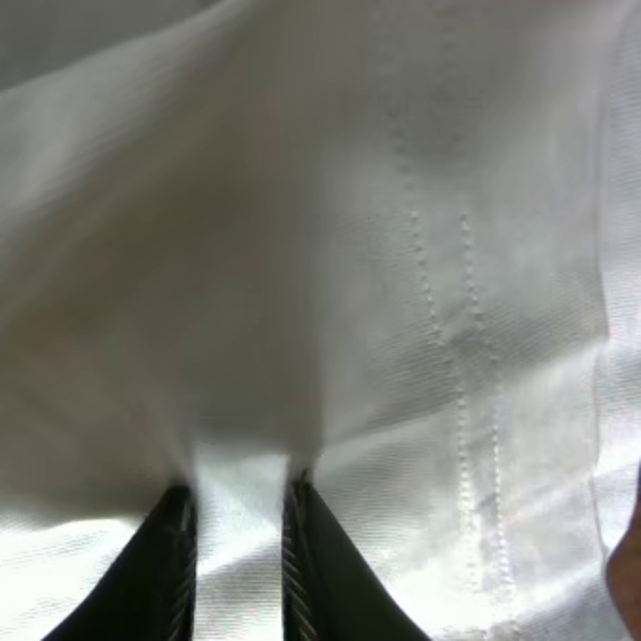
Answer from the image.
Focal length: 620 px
Query: Depth reading at the hem seen at (472,442)? No need to be exact.
Result: 10 centimetres.
Query: How far do I need to slide sideways to line up with the hem seen at (472,442)? No need to be exact.
Result: 4 centimetres to the right.
Query: Looking at the wrist feed, should the fingers be moved up or down to point at the hem seen at (472,442)?
Result: Up.
